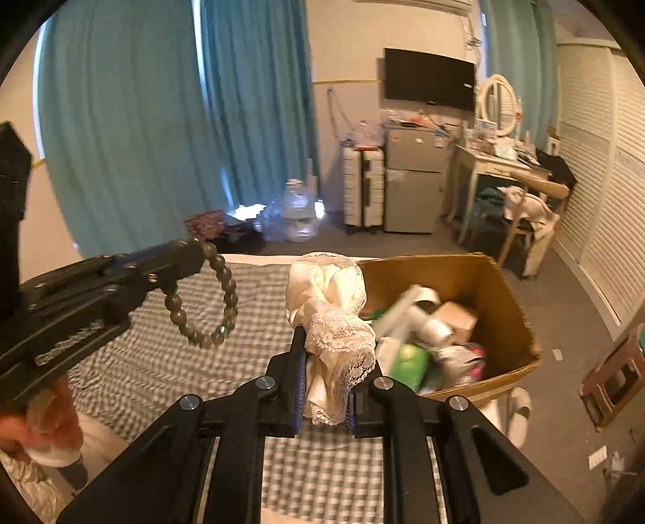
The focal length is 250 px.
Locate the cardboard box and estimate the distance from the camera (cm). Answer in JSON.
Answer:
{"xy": [503, 302], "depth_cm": 33.8}

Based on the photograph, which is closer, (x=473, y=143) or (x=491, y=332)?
(x=491, y=332)

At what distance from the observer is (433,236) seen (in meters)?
1.802

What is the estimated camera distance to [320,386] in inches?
3.59

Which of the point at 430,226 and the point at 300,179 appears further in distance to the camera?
the point at 300,179

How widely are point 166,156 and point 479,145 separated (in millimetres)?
2258

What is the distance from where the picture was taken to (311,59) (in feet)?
4.653

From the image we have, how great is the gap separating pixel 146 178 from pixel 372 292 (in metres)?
1.533

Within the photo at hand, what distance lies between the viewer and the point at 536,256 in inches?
46.22

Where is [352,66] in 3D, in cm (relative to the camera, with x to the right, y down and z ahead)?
(22.6, -155.7, 142.0)

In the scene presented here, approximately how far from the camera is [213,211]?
6.414 feet

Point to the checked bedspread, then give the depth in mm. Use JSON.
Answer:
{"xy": [161, 362], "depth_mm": 435}

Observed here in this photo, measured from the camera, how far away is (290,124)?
71.93 inches

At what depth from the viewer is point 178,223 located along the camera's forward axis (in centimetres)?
158.1

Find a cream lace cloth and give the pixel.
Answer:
(331,306)

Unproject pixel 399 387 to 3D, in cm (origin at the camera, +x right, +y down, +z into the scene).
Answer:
(2.6, 3.9, 7.4)

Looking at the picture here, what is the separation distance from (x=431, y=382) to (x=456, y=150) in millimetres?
1956

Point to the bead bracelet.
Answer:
(227, 294)

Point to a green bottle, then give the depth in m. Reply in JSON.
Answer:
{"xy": [410, 358], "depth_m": 0.332}

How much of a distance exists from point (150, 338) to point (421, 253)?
1.630 meters

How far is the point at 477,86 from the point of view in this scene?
4.055 feet

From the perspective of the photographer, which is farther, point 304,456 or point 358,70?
point 358,70
